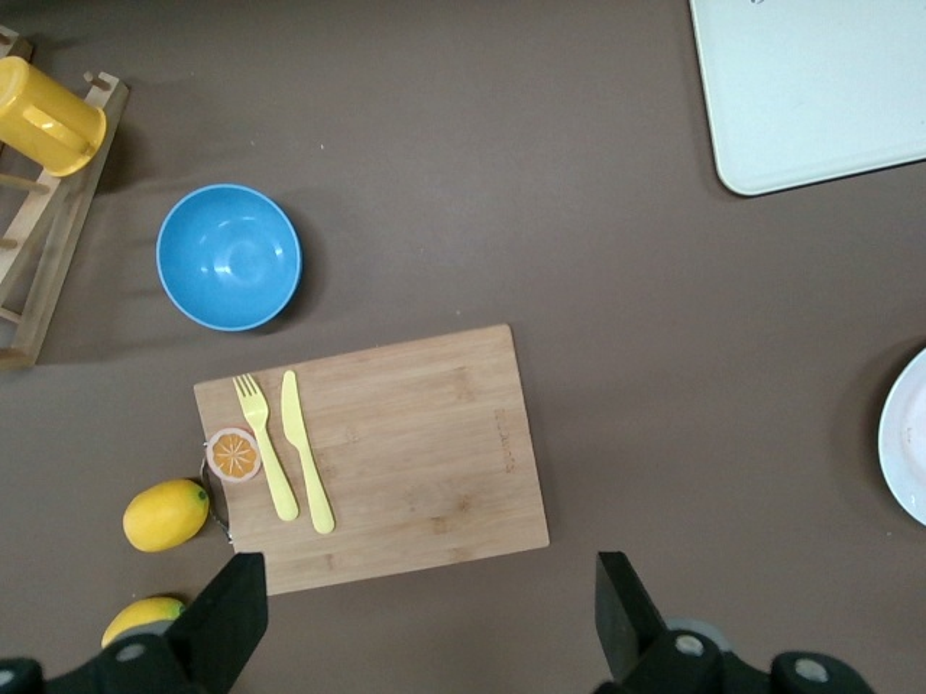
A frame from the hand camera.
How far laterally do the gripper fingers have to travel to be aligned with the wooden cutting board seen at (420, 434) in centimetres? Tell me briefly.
Around 3.9 centimetres to the left.
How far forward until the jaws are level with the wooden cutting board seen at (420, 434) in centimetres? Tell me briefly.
Close to 41.1 centimetres.
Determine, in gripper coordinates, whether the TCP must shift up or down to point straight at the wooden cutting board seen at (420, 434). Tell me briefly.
It's down.
